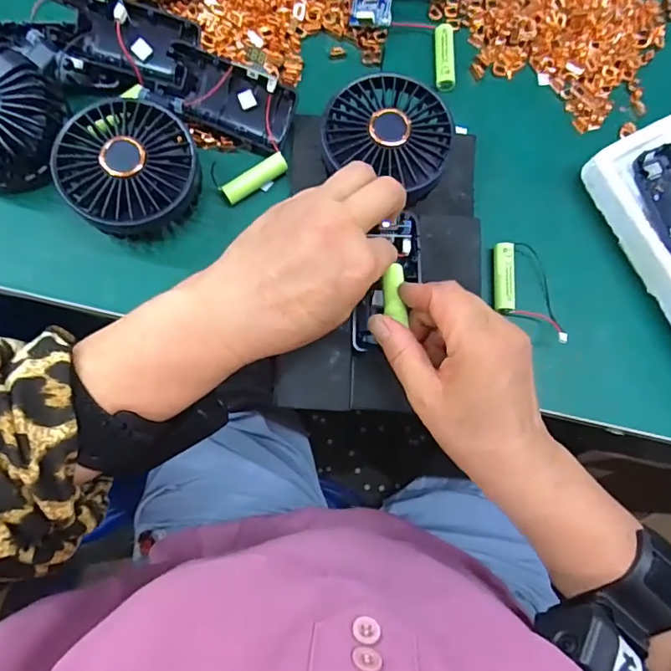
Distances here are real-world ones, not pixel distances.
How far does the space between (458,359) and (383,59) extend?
267mm

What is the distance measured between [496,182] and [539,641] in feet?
0.989

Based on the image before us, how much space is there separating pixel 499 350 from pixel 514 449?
0.173 feet

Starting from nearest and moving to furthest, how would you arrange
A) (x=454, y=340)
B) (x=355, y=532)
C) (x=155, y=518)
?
(x=454, y=340) < (x=355, y=532) < (x=155, y=518)

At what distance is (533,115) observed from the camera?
385 mm

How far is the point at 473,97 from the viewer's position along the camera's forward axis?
0.382 meters

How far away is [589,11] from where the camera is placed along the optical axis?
39.3cm

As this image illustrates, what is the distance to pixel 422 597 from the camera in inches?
9.59

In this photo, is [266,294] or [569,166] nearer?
[266,294]

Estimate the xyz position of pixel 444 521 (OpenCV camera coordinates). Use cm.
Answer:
(12.6, 21.5, 55.5)

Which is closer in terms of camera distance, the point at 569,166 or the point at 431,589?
the point at 431,589

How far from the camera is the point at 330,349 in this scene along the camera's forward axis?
0.307 metres

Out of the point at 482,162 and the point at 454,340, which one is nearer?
the point at 454,340

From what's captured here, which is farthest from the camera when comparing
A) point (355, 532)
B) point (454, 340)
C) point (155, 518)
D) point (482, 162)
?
point (155, 518)

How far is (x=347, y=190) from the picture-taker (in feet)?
0.831

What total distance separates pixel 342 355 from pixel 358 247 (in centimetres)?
8.7

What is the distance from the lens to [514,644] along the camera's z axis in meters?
0.214

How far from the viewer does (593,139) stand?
1.260ft

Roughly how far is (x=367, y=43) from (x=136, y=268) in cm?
24.9

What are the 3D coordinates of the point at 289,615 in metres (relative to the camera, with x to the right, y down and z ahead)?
(-0.020, 0.122, 0.210)

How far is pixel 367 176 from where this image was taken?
25.9 centimetres

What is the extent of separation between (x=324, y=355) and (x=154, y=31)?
0.851 ft

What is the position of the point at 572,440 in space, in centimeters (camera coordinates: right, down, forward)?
(55.0, 24.4, 111.5)
